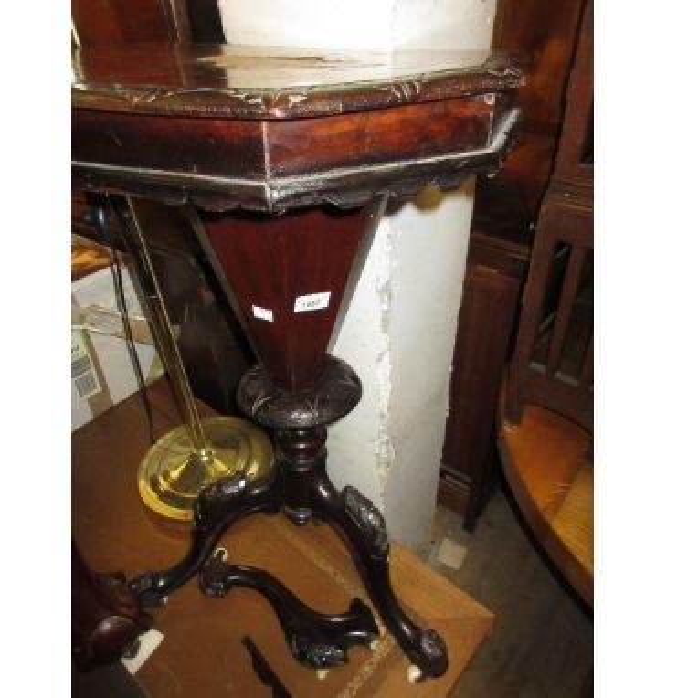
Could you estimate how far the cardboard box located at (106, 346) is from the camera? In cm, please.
~131.8 cm

